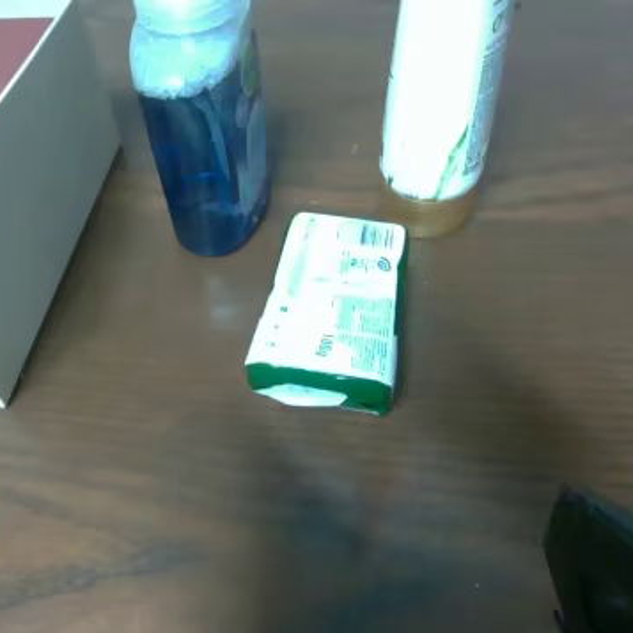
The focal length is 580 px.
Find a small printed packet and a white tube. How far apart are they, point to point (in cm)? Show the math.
Small printed packet: pixel (332, 311), depth ≈ 22.9 cm
White tube: pixel (444, 89), depth ≈ 22.8 cm
Gap in the image plane ≈ 9.9 cm
Depth gap = 22.9 − 22.8 = 0.1 cm
Straight-line distance = √(gap in the image plane² + depth gap²) = √(9.9² + 0.1²) = 9.9 cm
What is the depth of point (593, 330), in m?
0.246
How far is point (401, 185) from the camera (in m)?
0.270
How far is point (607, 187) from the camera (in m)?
0.300
